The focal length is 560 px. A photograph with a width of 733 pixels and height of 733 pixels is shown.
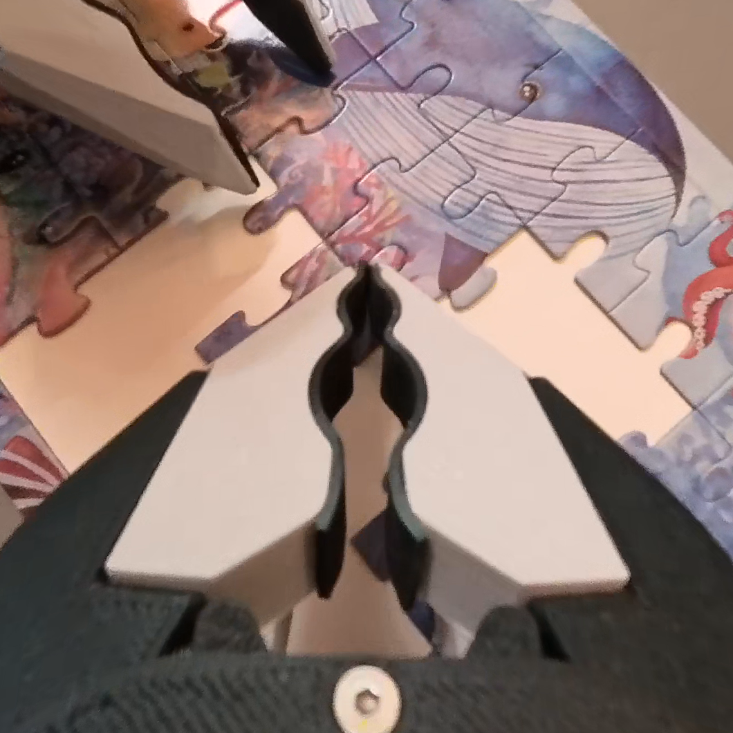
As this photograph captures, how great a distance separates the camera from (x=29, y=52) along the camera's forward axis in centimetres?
10.3

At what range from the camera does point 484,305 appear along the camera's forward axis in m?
0.158

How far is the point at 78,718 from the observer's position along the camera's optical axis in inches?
2.06

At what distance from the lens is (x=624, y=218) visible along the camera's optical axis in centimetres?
15.9

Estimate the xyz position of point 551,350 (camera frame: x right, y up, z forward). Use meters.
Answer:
(0.052, 0.005, 0.158)

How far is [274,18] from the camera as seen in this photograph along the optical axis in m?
0.143

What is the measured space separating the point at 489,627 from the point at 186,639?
0.106 feet

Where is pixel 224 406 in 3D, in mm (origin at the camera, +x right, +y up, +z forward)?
(-23, -6, 89)

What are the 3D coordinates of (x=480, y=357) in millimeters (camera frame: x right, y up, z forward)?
(20, 2, 99)

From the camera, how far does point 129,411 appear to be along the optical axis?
0.507 feet

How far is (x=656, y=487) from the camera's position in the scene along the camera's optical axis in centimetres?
7.7

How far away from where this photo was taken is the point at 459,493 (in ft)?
0.249

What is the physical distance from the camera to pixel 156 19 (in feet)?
0.531
